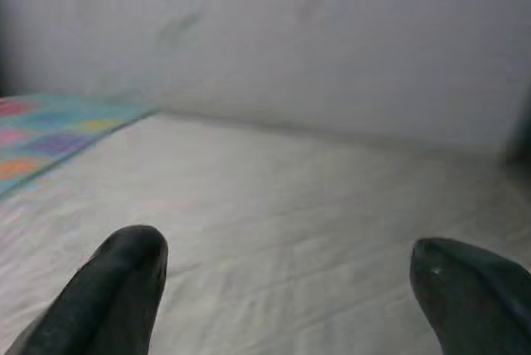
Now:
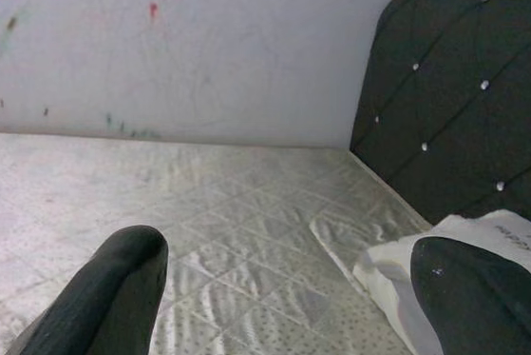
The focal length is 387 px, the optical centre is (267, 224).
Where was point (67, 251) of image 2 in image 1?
[194, 221]
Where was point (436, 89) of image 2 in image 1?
out of view
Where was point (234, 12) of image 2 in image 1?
[392, 11]
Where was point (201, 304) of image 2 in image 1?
[300, 293]
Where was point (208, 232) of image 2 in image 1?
[323, 228]
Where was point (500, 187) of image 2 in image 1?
out of view
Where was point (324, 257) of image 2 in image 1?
hidden
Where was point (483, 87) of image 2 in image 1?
out of view
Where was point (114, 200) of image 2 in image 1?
[243, 184]
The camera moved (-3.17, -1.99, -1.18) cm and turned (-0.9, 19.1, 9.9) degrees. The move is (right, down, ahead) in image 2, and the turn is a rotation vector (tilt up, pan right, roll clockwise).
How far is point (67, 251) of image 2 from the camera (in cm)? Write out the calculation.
Match in image 1: (194, 221)
Lens distortion: small
With the camera's turn undone = (194, 221) rotated by (0.9, -19.1, -9.9) degrees = (46, 241)
Shift in x = 46 - 67 = -21 px
Pixels from centre = 46 - 267 = -221 px
Depth = (focal length × move right - pixels from centre × move ahead) / shift = (387 × (-3.17) - (-221) × (-1.18)) / (-21) = (-1226.79 - 260.78) / (-21) = -1487.57 / (-21) = 70.8 cm
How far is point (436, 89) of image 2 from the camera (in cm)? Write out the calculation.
Match in image 1: out of view, so can't triangulate
Depth by eye ≈ 97.2 cm
